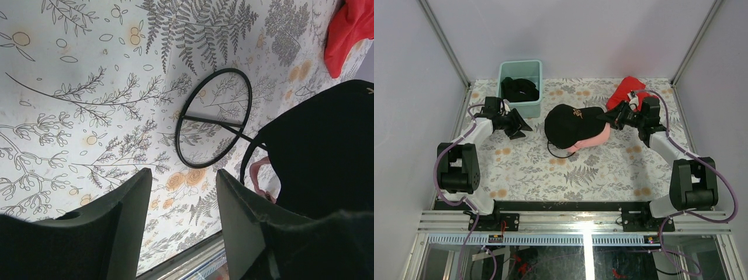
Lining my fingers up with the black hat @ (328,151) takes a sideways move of 13.0 cm to the right.
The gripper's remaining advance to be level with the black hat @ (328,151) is 4.3 cm.
